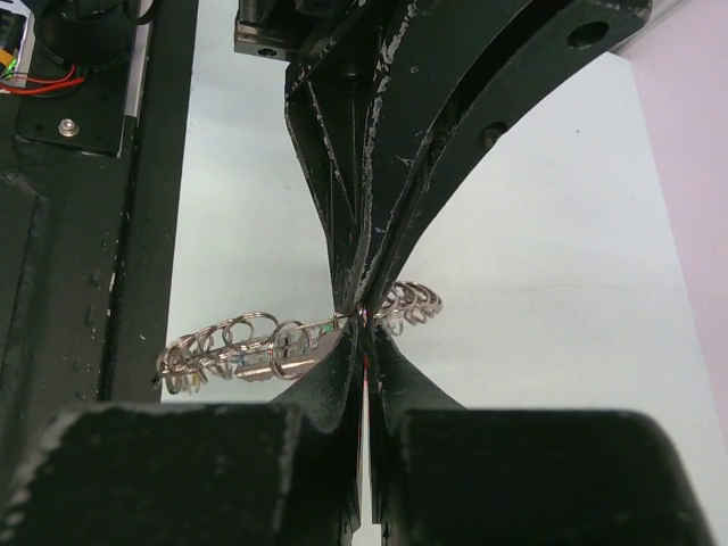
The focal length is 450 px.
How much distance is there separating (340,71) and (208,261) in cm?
28.3

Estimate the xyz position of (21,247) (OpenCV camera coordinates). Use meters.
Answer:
(-0.257, -0.021, 0.324)

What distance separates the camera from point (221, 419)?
0.03 metres

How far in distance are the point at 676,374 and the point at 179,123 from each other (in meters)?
0.68

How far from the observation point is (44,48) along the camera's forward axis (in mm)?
368

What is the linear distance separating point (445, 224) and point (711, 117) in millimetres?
467

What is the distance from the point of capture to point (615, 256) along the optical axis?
61.2 centimetres

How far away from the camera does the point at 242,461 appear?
0.03 meters

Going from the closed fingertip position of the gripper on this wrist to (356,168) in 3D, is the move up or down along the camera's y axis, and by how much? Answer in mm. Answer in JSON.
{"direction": "up", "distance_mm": 52}

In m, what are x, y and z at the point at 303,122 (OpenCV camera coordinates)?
(-0.025, -0.057, 0.165)

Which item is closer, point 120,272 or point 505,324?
point 120,272

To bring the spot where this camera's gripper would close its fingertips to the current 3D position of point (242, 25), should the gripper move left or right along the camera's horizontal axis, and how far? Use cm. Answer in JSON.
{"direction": "left", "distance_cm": 4.1}

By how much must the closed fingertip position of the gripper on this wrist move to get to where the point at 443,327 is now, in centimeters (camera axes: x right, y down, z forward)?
(7.8, 3.7, 31.6)

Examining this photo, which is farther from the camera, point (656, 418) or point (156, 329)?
point (656, 418)

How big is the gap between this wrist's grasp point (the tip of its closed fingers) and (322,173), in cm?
6.0

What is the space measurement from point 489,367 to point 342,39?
1.347ft

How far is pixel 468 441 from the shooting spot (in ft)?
0.11

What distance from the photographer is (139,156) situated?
38.5 cm

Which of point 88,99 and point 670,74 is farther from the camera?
point 670,74

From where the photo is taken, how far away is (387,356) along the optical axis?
0.11 metres

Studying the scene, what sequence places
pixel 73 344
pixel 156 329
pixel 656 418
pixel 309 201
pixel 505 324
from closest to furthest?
pixel 73 344 < pixel 156 329 < pixel 309 201 < pixel 505 324 < pixel 656 418

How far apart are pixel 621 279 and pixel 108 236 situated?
609mm

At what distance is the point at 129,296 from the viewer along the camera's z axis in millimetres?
352

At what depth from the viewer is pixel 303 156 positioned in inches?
6.57

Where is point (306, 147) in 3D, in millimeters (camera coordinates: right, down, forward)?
(-23, -48, 166)

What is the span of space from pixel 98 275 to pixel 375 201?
0.987ft

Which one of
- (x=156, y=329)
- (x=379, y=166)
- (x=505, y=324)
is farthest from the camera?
(x=505, y=324)
